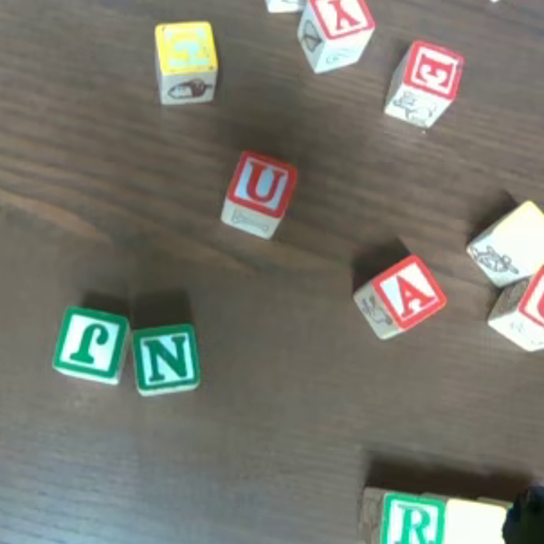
Q1. Starting a slow upward pan at the bottom of the picture, which would a viewer see before the other: the yellow-topped cube at (x=184, y=53) or the green-faced cube at (x=92, y=337)?
[A] the green-faced cube [B] the yellow-topped cube
A1. A

Q2. A person facing toward the camera: which side of the yellow-topped cube at (x=184, y=53) is the green-edged cube at (x=400, y=517) on for them, left or right?
[A] left [B] right
A2. A

Q3. If you flipped this picture across its vertical axis, on which side of the green-edged cube at (x=400, y=517) would the yellow-topped cube at (x=184, y=53) be: right or left?
[A] left [B] right
A3. B

Q4. Which half of the frame is the better place to drop a tool that must not touch the green-faced cube at (x=92, y=337), left or right?
[A] right [B] left
A4. A

